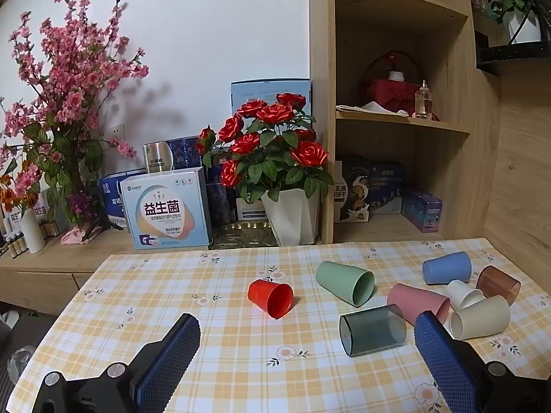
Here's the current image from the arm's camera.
- the depth at the pink cup near (418, 303)?
- 0.418 meters
- Can you estimate how wide the green cup near (345, 282) actually is?
- 0.066 meters
- Range to the cream cup near (479, 323)?
- 0.371 meters
- Determine the length of the green cup near (345, 282).
- 0.126 meters
- Taking depth into account, what's the distance between the blue cup near (447, 268) and the red cup near (271, 297)?
- 0.380 meters
- Measure the straight-line distance from the checked tablecloth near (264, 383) to the green cup near (345, 282).
- 0.233 meters
